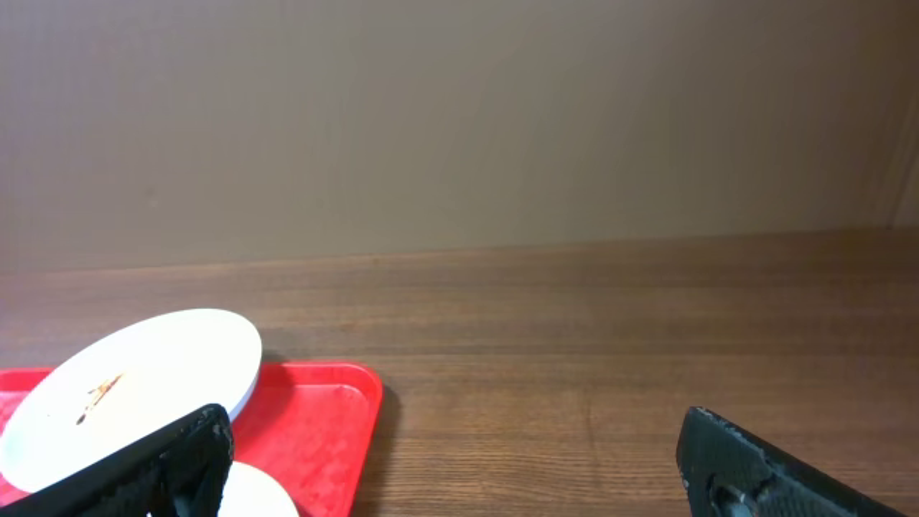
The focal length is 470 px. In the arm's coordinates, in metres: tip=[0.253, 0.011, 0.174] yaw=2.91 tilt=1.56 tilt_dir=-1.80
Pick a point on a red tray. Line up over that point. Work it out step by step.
Red tray: at (305, 424)
Going straight down, the gripper lands: below the picture
Error right in the picture ~ -0.131 m
Error up in the picture ~ 0.194 m
Picture right, in the arm's axes = (cos(yaw), sin(yaw)) = (cos(2.91), sin(2.91)) = (-0.973, 0.230)
Picture up, in the arm's axes = (-sin(yaw), cos(yaw)) = (-0.230, -0.973)
Move = error right * picture right + error up * picture up = -0.131 * (-0.973, 0.230) + 0.194 * (-0.230, -0.973) = (0.083, -0.219) m
New position = tip + move = (0.253, 0.011) + (0.083, -0.219) = (0.336, -0.208) m
Length of the move = sqrt(0.083**2 + (-0.219)**2) = 0.234 m
Lined up already (within 0.02 m)? 0.234 >= 0.02, so no
